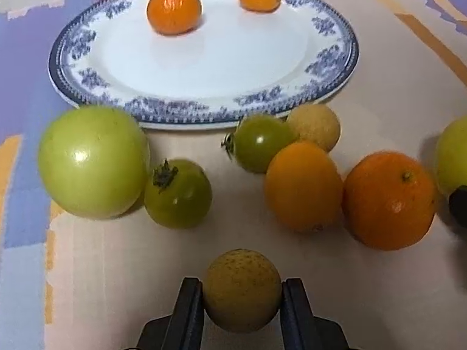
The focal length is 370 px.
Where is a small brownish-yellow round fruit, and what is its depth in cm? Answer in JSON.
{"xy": [241, 290], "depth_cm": 10.8}
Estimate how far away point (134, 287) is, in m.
0.14
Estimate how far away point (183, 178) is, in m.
0.15
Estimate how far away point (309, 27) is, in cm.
26.4
